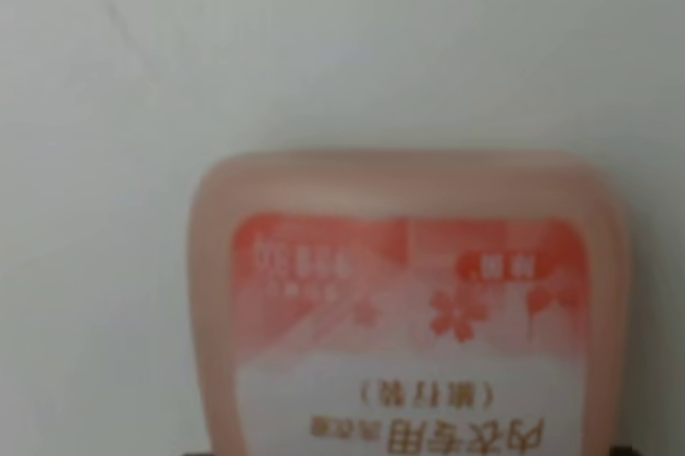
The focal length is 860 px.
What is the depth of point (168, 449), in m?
0.143
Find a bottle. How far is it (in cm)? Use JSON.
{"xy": [409, 343], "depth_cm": 10.3}
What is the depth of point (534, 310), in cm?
10.3
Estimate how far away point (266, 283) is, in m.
0.103
